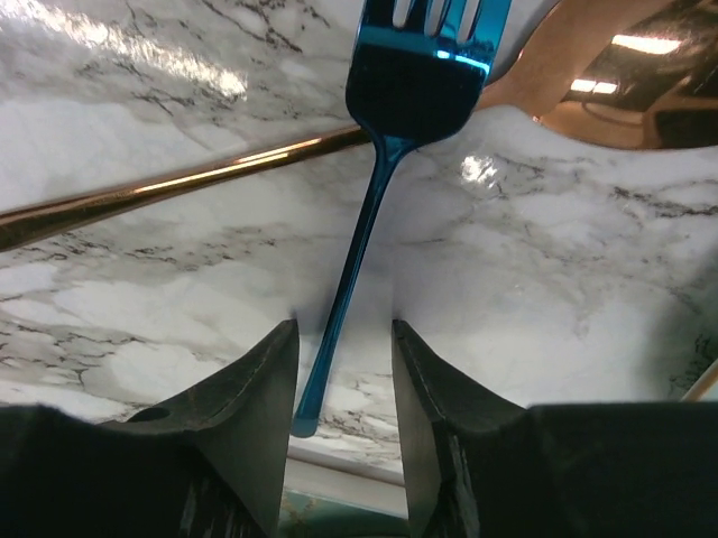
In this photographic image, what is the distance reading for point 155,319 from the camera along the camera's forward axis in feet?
0.509

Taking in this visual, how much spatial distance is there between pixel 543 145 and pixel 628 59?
2.3 cm

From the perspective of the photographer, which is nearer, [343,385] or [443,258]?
[443,258]

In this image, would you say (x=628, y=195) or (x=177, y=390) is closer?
(x=628, y=195)

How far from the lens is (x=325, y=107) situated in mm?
100

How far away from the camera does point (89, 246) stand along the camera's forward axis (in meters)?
0.133

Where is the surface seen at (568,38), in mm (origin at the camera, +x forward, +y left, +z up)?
(84, -40, 45)

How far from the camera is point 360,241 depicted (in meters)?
0.126

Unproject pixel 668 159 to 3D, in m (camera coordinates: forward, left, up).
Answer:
(0.104, -0.073, 0.027)

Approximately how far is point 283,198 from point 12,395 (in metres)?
0.175

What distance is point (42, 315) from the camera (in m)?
0.157

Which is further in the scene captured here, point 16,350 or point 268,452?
point 16,350

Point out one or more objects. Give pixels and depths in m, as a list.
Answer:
- copper spoon [169, 185]: 0.116 m
- dark blue fork [359, 248]: 0.128 m

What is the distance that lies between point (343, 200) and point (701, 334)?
5.03 inches

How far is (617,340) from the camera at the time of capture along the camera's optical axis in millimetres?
150

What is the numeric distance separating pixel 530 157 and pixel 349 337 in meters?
0.084

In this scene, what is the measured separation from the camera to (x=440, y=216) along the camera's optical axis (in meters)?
0.119

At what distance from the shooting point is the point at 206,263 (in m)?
0.135
